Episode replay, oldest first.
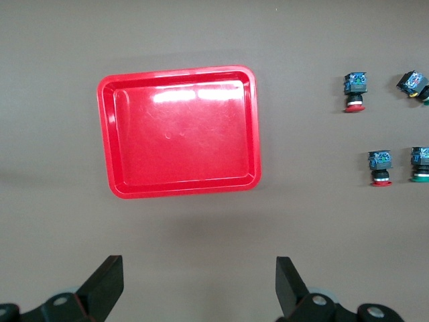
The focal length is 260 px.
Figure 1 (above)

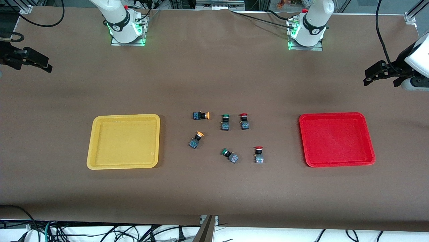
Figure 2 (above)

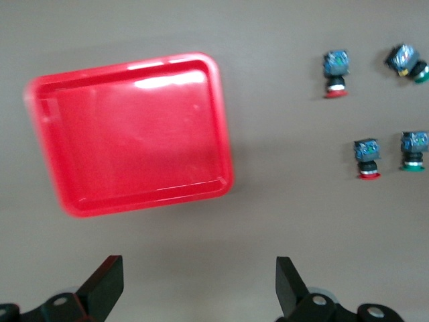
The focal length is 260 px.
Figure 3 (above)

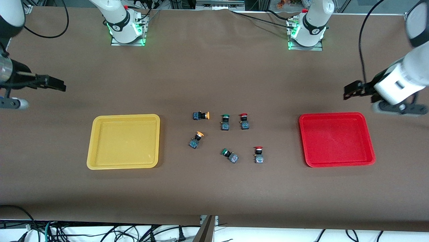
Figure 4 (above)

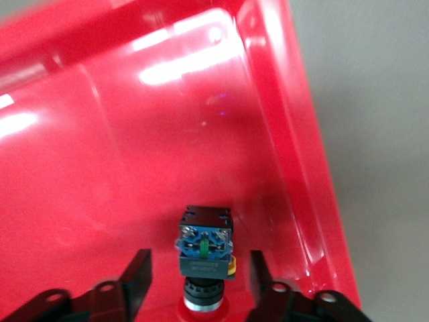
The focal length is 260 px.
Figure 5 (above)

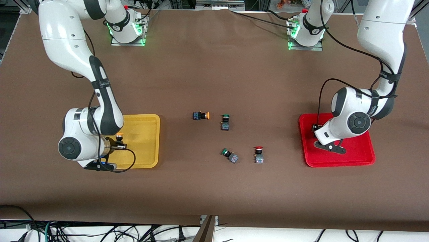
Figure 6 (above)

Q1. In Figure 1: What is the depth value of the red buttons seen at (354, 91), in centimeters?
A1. 54.1 centimetres

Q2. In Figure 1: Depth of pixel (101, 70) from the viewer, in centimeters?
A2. 56.0 centimetres

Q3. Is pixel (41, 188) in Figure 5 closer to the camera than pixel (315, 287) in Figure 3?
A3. Yes

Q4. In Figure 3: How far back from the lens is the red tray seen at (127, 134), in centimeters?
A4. 49.3 centimetres

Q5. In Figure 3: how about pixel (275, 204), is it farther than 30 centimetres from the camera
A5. Yes

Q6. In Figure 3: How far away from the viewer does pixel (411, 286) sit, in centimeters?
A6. 60.0 centimetres

